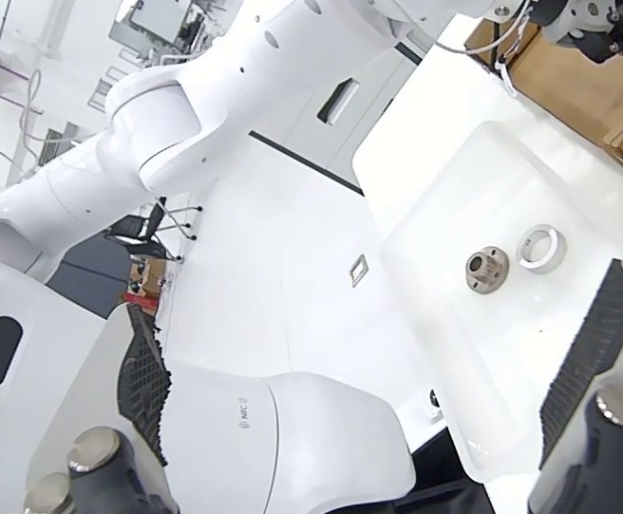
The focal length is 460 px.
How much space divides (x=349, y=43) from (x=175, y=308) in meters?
4.726

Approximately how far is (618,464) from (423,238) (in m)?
0.573

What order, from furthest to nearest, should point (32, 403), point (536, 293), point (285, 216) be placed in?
1. point (285, 216)
2. point (536, 293)
3. point (32, 403)

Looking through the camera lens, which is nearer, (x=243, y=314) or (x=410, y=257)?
(x=410, y=257)

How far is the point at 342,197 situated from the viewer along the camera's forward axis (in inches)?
97.90

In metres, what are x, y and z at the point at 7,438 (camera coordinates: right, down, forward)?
(-0.227, 0.135, 0.358)

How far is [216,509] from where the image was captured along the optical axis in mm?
443

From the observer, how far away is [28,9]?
5898 mm

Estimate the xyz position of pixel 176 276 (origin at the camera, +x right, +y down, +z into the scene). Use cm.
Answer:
(-152.2, 22.2, 523.1)

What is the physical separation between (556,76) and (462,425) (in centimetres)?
42.8

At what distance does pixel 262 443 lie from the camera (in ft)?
1.586

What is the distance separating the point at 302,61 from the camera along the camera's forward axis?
40.1cm

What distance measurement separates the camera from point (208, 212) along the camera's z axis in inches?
200.16

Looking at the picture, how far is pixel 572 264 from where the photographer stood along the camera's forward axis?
1.355 ft

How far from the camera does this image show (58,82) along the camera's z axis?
20.769 feet

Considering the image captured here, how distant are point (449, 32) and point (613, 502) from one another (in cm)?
84.8

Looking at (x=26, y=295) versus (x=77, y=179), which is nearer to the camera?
(x=26, y=295)

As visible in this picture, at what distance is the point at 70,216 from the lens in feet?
1.677

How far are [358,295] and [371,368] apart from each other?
378mm

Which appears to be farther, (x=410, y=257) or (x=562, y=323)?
(x=410, y=257)

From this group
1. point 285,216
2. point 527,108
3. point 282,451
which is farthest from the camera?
point 285,216

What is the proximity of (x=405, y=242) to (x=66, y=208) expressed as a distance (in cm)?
39.7

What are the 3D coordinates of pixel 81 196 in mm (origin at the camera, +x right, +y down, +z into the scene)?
(-234, -60, 496)
